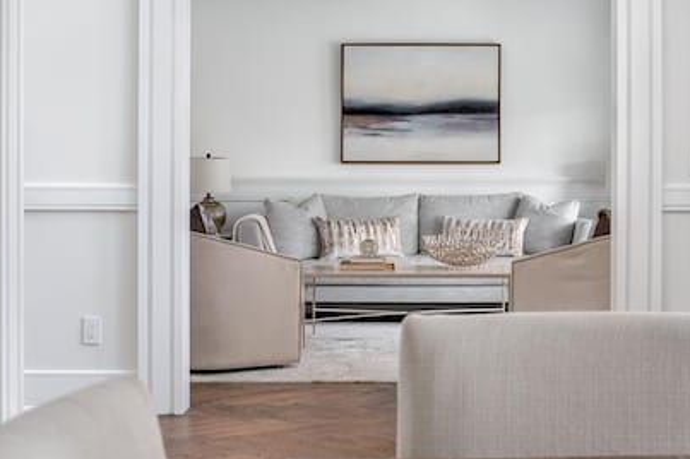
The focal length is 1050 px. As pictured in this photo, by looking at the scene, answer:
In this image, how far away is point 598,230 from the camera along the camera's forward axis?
581 centimetres

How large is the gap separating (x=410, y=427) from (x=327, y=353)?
4522 millimetres

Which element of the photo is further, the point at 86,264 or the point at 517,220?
the point at 517,220

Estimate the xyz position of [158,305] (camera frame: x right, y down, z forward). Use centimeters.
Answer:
(-75, 31, 435)

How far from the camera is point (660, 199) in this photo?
4.18 meters

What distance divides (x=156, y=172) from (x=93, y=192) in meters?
0.27

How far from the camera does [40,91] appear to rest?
14.3 feet

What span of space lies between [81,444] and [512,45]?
24.0ft

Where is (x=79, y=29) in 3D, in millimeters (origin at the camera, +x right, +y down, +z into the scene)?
(-1074, -811, 4347)

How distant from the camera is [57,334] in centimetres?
442

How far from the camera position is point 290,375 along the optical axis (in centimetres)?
523

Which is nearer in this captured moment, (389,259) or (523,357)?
(523,357)

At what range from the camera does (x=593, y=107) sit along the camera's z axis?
785 cm

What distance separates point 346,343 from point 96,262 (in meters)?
2.18

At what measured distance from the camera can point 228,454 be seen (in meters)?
3.78

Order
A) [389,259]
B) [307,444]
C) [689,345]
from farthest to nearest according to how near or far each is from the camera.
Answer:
[389,259] > [307,444] > [689,345]

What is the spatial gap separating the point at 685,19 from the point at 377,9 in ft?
13.0

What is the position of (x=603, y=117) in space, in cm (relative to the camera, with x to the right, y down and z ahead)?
(195, -85, 783)

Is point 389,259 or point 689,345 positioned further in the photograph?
point 389,259

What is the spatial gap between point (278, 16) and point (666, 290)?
453 centimetres

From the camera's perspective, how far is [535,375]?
1.39m

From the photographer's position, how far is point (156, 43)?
4.31 m

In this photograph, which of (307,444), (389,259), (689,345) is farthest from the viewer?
(389,259)
